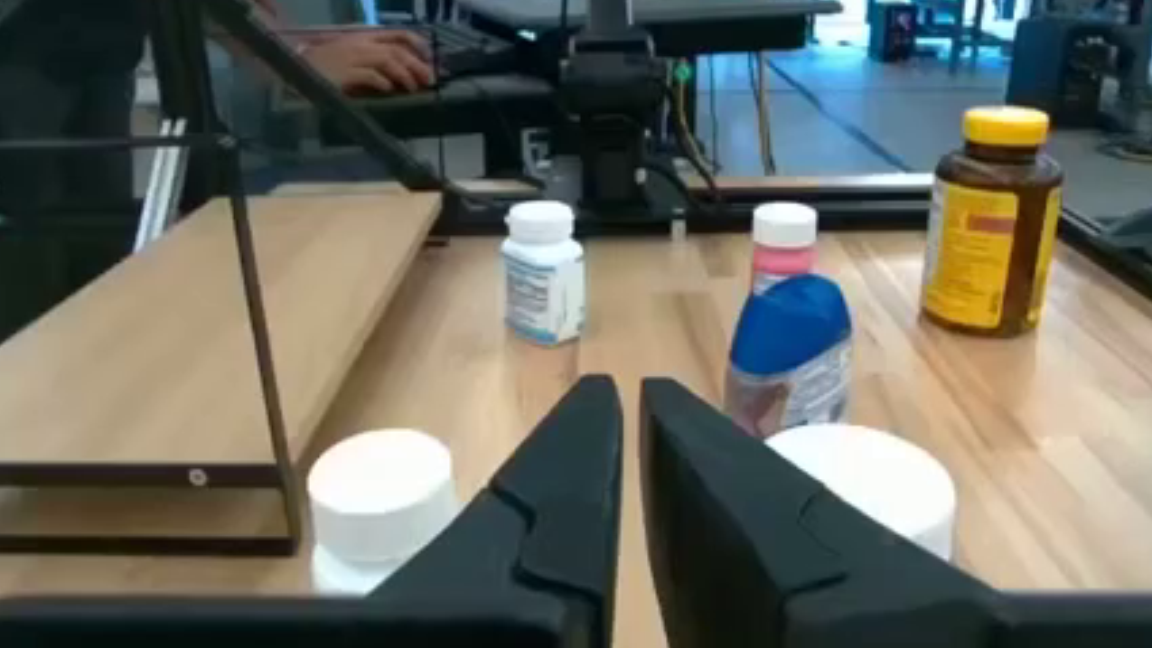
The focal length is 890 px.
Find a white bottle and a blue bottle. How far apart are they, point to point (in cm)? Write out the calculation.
White bottle: pixel (543, 253), depth ≈ 54.2 cm
Blue bottle: pixel (790, 359), depth ≈ 37.6 cm
Offset across the image ≈ 11.6 cm
Depth offset = 54.2 - 37.6 = 16.6 cm
Distance = √(offset across the image² + depth offset²) = √(11.6² + 16.6²) = 20.3 cm
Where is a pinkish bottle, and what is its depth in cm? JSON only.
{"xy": [784, 223], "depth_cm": 53.8}
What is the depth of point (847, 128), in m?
4.48
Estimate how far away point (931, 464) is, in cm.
22.4
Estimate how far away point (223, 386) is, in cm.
42.6
